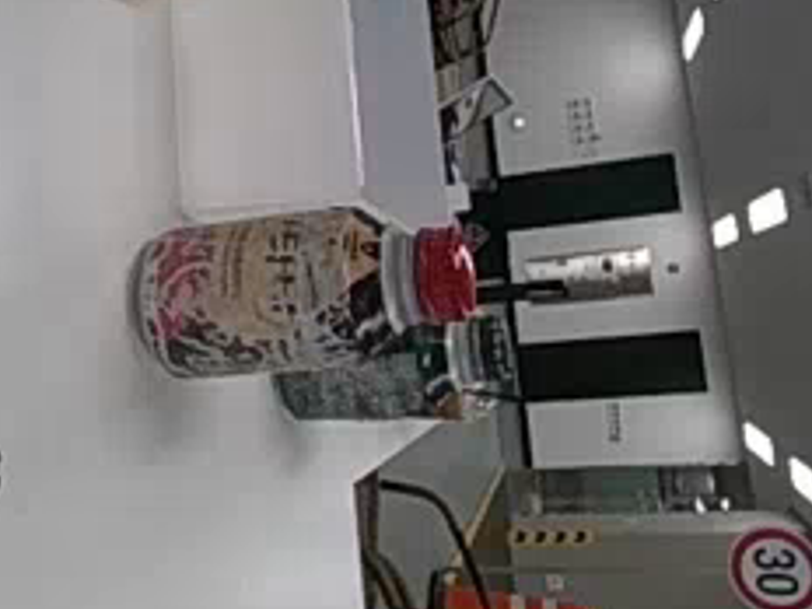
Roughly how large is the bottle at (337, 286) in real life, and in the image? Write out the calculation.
True size ≈ 14.1 cm
Endpoints: (140, 313), (470, 269)
Apparent size = √((470 - 140)² + (313 - 269)²) = 333 px
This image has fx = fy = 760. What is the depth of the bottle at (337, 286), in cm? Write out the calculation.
Depth = focal length · true size / apparent size = 760 · 14.1 / 333 = 32.2 cm
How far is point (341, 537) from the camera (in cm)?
52.1
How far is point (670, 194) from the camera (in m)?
6.34
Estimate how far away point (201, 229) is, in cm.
34.1
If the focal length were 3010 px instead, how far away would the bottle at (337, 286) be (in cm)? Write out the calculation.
Depth = focal length · true size / apparent size = 3010 · 14.1 / 333 = 127.5 cm
